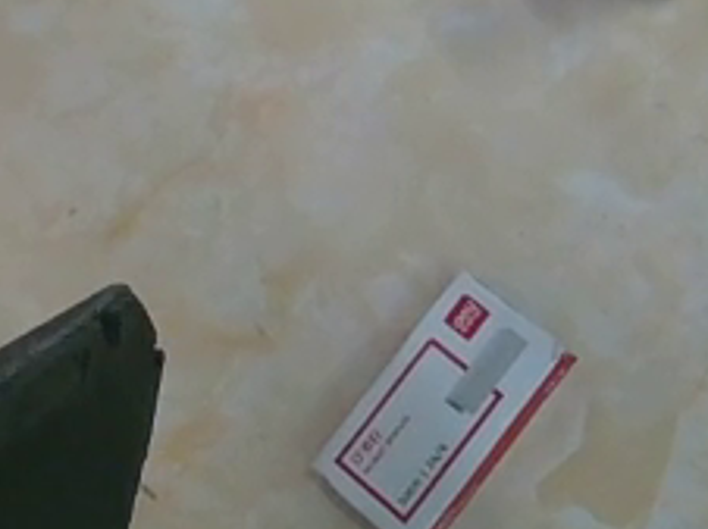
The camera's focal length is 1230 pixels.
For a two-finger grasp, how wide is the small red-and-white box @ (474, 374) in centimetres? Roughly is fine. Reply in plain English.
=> 4 centimetres
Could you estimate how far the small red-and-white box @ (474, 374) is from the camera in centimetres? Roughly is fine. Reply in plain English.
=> Looks like 33 centimetres.
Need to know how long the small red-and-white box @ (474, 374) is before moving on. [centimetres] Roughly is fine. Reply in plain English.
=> Maybe 7 centimetres.
